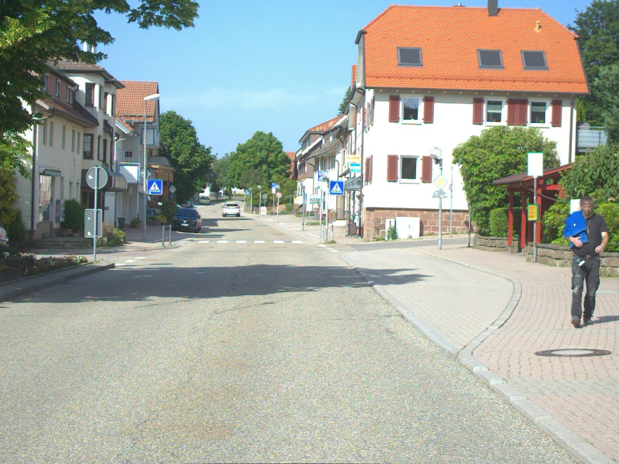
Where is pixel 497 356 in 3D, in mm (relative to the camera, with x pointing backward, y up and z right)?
(-14615, -1363, 2065)

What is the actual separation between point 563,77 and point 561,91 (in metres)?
1.15

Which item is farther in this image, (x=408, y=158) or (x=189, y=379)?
(x=408, y=158)

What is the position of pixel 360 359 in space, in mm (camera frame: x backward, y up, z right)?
(-14432, -1371, 553)

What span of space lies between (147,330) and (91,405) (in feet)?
23.2

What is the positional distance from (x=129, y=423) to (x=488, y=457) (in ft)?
9.06

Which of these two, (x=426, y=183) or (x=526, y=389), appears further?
(x=426, y=183)

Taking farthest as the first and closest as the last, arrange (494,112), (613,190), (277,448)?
(494,112) > (613,190) > (277,448)

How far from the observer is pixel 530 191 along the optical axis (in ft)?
151

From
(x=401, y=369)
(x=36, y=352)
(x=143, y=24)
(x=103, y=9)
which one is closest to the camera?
(x=401, y=369)

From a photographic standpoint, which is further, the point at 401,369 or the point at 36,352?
the point at 36,352

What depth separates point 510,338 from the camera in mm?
16661

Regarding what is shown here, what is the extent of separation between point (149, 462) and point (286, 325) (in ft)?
34.5

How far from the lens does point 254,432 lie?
9485 millimetres

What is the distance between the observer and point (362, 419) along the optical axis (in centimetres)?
997

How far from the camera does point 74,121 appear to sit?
2482 inches

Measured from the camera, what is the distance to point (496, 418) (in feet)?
33.4

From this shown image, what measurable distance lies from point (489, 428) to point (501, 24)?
6009cm

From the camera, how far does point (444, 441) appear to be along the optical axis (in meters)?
9.17

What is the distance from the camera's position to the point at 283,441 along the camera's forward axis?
9.09m

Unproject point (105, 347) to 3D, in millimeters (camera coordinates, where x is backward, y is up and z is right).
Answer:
(-15464, -1345, -2393)

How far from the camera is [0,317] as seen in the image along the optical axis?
1984 cm

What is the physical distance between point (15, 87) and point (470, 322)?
8.31 metres
